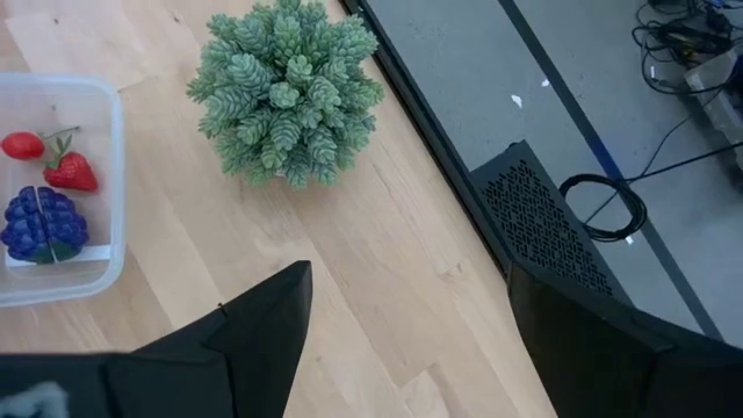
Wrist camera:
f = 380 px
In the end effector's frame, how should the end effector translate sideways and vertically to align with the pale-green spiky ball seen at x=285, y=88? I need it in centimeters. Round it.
To center the pale-green spiky ball seen at x=285, y=88 on the tool axis, the gripper moves 7 centimeters left and 4 centimeters up.

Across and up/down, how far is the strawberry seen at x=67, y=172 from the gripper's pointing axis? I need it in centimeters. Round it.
The in-plane displacement from the gripper axis to the strawberry seen at x=67, y=172 amounts to 26 centimeters left and 2 centimeters down.

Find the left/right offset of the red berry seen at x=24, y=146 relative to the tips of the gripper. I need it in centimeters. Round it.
For the red berry seen at x=24, y=146: 29 centimeters left.

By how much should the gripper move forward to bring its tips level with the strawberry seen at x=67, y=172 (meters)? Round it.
Still 0.20 meters.

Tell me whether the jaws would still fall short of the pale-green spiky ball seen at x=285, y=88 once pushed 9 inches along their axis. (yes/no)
no

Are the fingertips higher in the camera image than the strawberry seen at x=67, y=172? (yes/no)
No.

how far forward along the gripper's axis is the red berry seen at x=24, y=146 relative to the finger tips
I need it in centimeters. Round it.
21 centimeters along the approach axis.

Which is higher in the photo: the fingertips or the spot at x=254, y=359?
The fingertips are higher in the photo.

